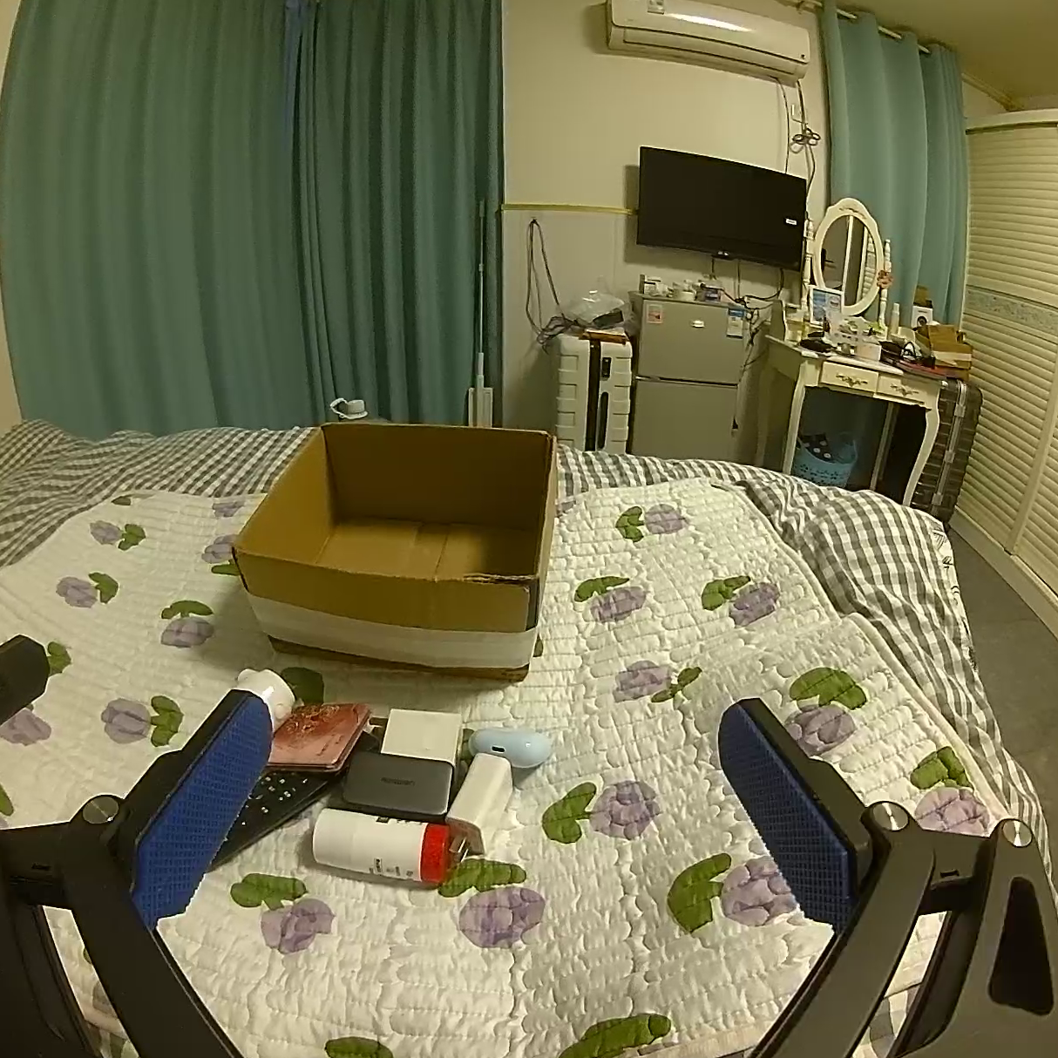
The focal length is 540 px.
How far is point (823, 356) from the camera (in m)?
1.602
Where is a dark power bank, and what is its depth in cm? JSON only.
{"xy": [401, 784], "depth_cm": 29.4}
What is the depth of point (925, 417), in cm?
163.8
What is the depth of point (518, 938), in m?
0.223
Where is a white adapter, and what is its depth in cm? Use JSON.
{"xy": [479, 789], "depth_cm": 29.3}
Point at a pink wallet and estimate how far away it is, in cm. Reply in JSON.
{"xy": [316, 734], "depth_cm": 33.1}
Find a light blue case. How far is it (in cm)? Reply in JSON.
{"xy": [512, 747], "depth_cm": 32.6}
